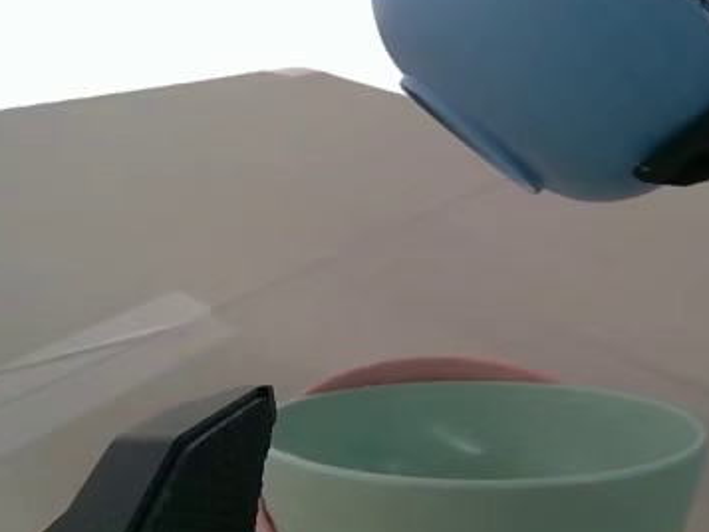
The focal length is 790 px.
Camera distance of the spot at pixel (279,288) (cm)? About 46.2 cm from the camera.
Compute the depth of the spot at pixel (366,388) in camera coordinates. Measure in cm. Somewhere near 27.2 cm.
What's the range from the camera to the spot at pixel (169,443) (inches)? Roughly 3.0 in.
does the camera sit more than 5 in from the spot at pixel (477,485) yes
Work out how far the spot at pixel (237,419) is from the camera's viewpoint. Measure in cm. Maybe 8.9 cm.
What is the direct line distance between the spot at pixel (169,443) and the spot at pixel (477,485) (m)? roughly 0.102 m
